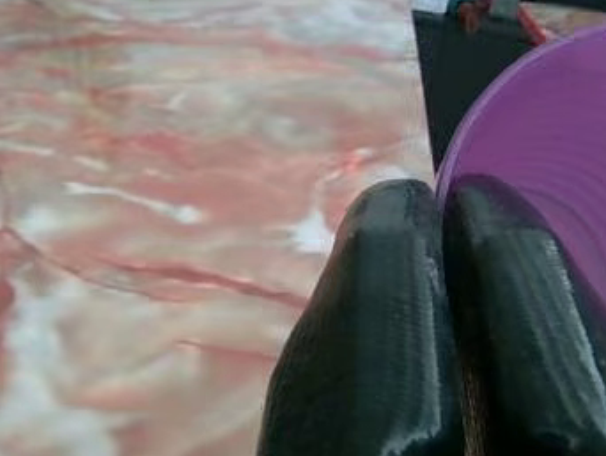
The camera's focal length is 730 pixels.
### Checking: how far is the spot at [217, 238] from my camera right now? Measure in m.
0.349m

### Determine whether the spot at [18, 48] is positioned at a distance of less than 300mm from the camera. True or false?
False

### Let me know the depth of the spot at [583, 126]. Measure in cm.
13.2cm

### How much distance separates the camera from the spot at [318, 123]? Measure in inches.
19.0in

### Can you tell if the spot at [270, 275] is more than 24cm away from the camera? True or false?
True

